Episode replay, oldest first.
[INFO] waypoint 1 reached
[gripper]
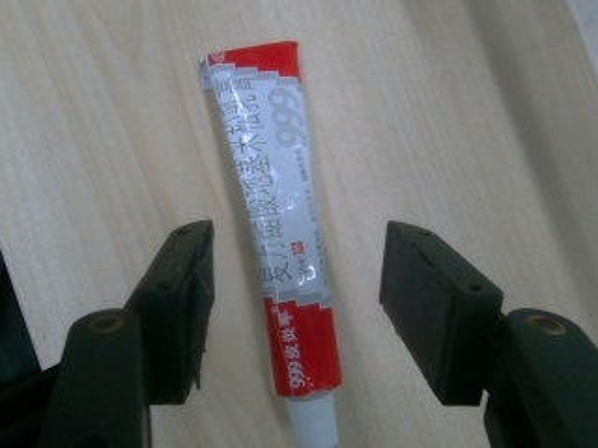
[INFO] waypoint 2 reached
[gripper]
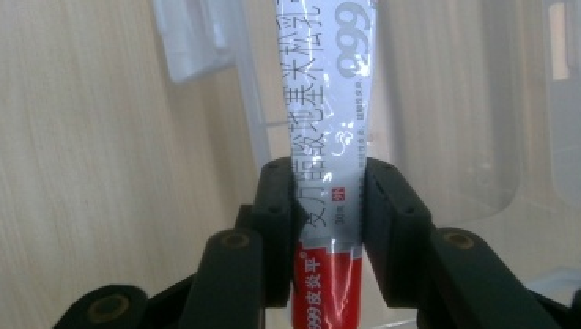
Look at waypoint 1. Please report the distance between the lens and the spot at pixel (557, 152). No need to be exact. 16 cm
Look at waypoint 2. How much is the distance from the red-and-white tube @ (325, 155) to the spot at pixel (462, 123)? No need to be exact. 19 cm
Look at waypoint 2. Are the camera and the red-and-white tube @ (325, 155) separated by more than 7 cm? yes
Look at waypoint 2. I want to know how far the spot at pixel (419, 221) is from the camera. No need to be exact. 7 cm
